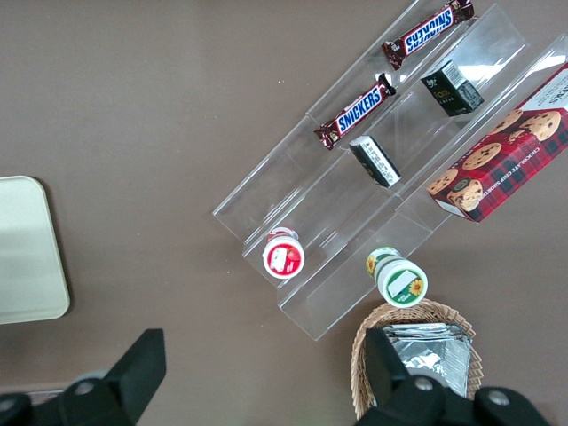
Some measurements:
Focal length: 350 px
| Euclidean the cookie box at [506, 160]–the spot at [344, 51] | 32.5 cm |
